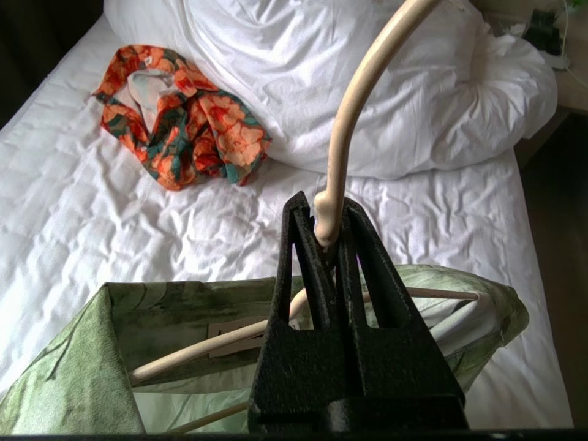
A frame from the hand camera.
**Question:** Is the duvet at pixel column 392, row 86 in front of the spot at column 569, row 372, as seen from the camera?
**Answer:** Yes.

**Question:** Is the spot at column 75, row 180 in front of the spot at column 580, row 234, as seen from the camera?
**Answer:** Yes.

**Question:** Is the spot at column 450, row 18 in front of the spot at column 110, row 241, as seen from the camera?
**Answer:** No.

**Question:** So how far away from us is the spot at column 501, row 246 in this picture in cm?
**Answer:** 81.1

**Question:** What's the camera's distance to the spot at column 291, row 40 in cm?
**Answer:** 75.5

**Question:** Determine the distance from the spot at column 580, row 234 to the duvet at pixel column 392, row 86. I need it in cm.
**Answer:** 127.9

